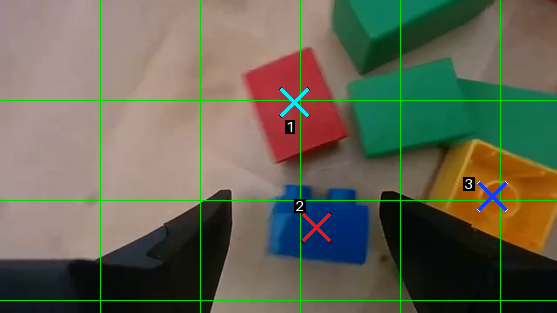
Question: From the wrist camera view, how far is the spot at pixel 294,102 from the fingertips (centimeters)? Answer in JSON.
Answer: {"value_cm": 4.1}

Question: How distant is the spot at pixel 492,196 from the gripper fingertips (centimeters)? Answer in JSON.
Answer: {"value_cm": 6.5}

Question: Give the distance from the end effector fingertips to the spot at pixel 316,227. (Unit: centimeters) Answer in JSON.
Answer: {"value_cm": 1.8}

